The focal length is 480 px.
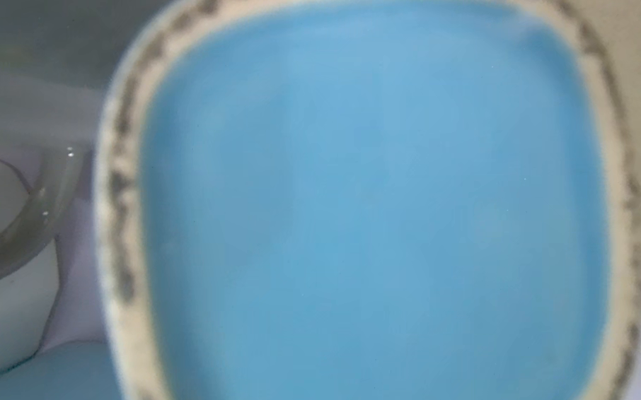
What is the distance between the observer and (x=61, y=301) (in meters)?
0.187

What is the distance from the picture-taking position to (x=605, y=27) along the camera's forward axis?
139mm

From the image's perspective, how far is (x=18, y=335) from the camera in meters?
0.173

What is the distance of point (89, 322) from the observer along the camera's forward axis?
186 millimetres

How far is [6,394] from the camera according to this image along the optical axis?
0.156 m

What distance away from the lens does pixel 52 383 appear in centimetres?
16.4

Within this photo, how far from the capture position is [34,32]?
0.093 meters
